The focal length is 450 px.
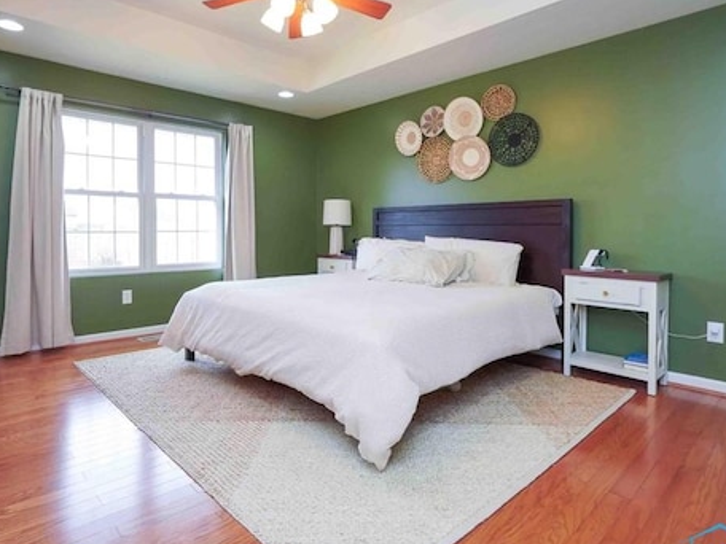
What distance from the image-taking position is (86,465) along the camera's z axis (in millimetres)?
1933

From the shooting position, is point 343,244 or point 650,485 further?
point 343,244

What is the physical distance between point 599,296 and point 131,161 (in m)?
4.11

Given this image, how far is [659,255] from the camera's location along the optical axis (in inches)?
123

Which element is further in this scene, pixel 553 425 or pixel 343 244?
pixel 343 244

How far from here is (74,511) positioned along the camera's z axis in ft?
5.33

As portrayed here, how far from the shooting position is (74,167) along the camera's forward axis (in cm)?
385

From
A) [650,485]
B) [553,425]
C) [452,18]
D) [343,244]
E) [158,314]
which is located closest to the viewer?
[650,485]

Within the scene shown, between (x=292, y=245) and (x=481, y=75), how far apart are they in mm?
2776

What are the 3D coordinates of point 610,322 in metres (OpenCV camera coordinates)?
(1.80, 0.36, 3.36)

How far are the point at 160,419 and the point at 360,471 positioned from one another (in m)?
1.18

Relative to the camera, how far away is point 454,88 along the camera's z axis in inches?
163

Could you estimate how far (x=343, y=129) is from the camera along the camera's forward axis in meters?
5.24

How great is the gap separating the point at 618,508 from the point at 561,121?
9.18 feet

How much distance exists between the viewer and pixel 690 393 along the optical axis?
9.55 ft

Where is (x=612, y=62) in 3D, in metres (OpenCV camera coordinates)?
(1.79, -1.51, 3.26)

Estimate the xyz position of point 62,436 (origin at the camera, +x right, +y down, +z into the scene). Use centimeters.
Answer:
(-148, 81, 218)

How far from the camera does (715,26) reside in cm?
285

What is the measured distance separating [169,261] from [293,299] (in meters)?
2.47

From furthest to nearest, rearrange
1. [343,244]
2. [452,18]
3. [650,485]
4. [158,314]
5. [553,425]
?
[343,244], [158,314], [452,18], [553,425], [650,485]

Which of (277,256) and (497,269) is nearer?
(497,269)

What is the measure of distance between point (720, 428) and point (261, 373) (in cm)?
240

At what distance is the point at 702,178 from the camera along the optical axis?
2.93m
